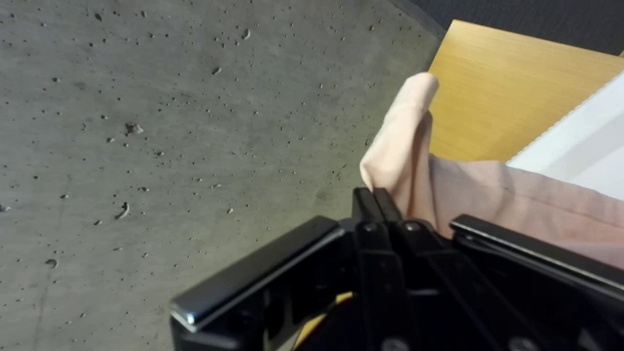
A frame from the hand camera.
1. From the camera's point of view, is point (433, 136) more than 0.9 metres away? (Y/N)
N
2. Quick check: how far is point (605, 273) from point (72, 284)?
0.405 metres
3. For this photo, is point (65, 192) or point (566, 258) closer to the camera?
point (566, 258)
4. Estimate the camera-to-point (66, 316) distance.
0.356 metres
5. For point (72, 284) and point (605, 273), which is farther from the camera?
point (72, 284)
